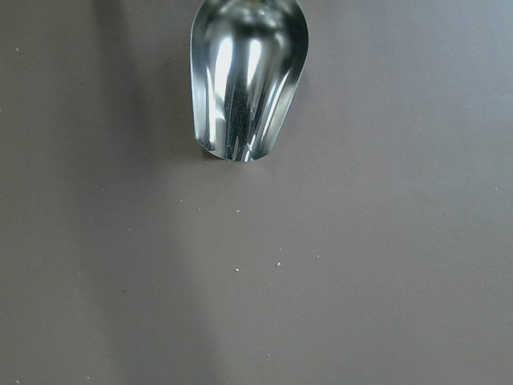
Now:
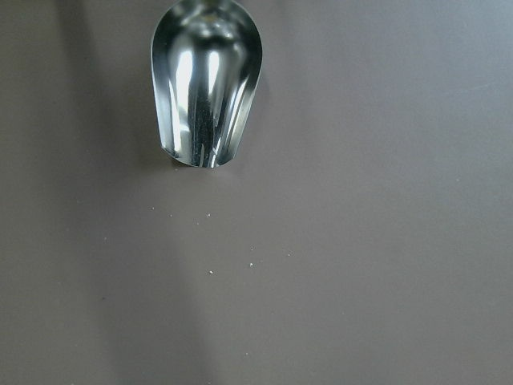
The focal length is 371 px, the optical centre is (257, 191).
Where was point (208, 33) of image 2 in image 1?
[250, 19]
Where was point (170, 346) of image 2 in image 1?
[191, 343]
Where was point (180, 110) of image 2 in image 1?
[217, 100]
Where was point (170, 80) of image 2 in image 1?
[208, 68]
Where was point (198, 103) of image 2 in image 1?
[235, 93]
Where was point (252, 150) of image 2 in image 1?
[287, 146]
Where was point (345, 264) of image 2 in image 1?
[376, 269]
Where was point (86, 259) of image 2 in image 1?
[108, 249]
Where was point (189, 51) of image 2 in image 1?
[229, 38]
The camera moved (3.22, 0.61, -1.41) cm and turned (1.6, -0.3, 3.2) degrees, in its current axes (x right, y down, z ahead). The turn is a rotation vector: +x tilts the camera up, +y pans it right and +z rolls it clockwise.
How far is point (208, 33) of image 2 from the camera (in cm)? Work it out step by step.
In image 1: (250, 19)
Lens distortion: small
With the camera's turn undone = (250, 19) rotated by (-1.6, 0.3, -3.2) degrees = (243, 32)
Disparity in x = 243 − 208 = 35 px
Pixels from centre = 243 − 257 = -14 px
Depth = (focal length × move right − pixels from centre × move ahead) / disparity = (371 × 3.22 − (-14) × (-1.41)) / 35 = (1194.62 − 19.74) / 35 = 1174.88 / 35 = 33.6 cm
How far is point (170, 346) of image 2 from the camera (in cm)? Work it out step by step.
In image 1: (191, 343)
Lens distortion: small
With the camera's turn undone = (191, 343) rotated by (-1.6, 0.3, -3.2) degrees = (201, 359)
Disparity in x = 201 − 170 = 31 px
Pixels from centre = 201 − 257 = -56 px
Depth = (focal length × move right − pixels from centre × move ahead) / disparity = (371 × 3.22 − (-56) × (-1.41)) / 31 = (1194.62 − 78.96) / 31 = 1115.66 / 31 = 36.0 cm
